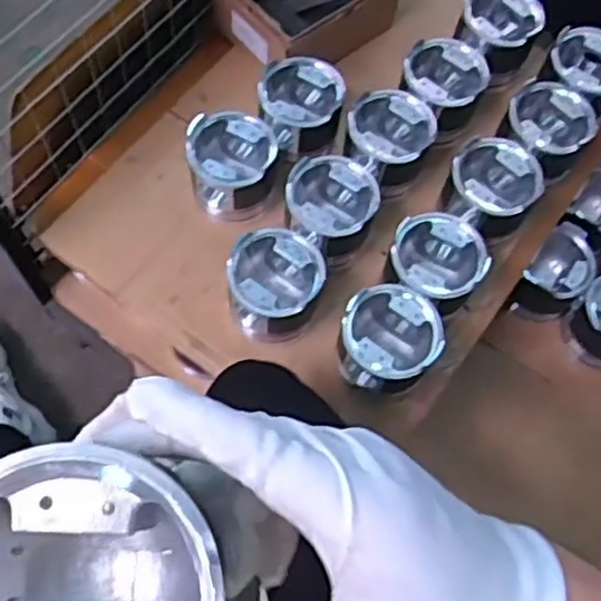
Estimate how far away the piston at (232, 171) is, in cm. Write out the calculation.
Edges: (232, 110), (232, 219)
True size ~ 12.5 cm
Size in pixels = 219 - 110 = 109 px
Focal length ~ 760 px
Depth = focal length * true size / size in pixels = 760 * 12.5 / 109 = 87.2 cm
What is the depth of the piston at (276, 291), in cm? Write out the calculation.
Edges: (274, 227), (274, 342)
True size ~ 12.3 cm
Size in pixels = 342 - 227 = 115 px
Depth = focal length * true size / size in pixels = 760 * 12.3 / 115 = 81.3 cm
